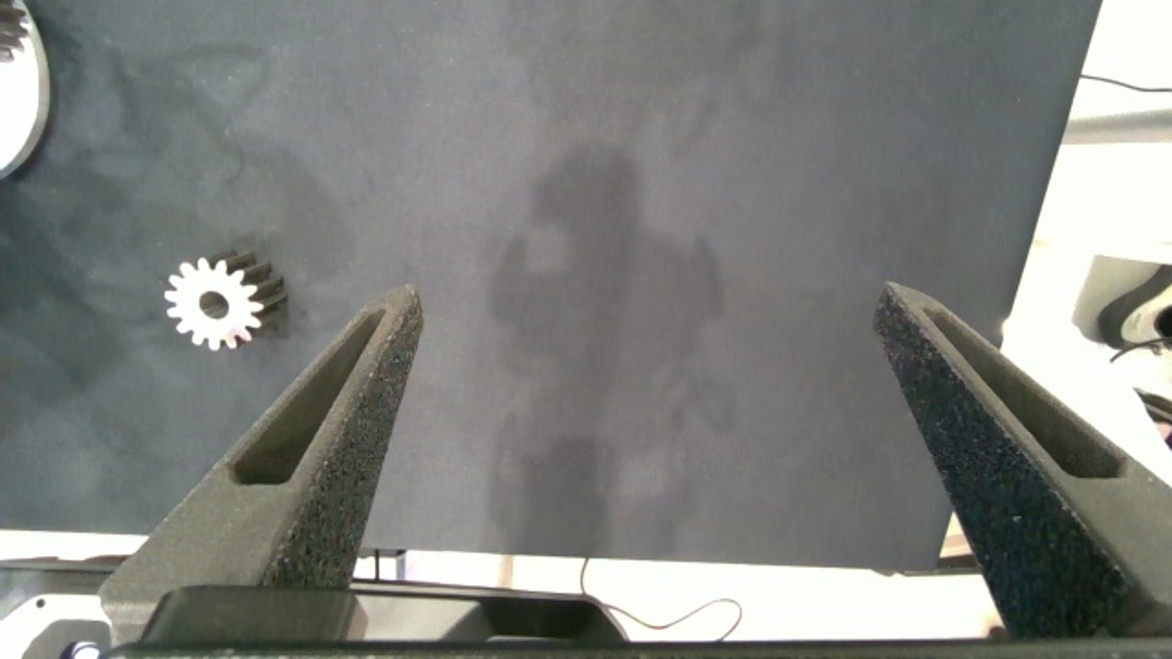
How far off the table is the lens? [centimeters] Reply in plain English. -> The camera is at 34.5 centimetres.
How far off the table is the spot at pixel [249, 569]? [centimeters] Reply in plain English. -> It's 28.8 centimetres up.
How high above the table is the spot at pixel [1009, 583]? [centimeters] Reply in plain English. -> Its height is 27.6 centimetres.
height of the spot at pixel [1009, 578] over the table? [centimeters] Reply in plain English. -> It's 27.6 centimetres up.
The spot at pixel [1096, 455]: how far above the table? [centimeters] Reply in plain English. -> Its height is 27.4 centimetres.
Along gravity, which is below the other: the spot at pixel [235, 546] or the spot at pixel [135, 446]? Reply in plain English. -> The spot at pixel [135, 446] is lower.
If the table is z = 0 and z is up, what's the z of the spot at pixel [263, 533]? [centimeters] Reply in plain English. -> Its height is 28.4 centimetres.
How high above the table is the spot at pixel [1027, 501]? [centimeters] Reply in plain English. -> Its height is 27.7 centimetres.
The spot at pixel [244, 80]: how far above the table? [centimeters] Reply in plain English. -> Its height is 0.0 centimetres.
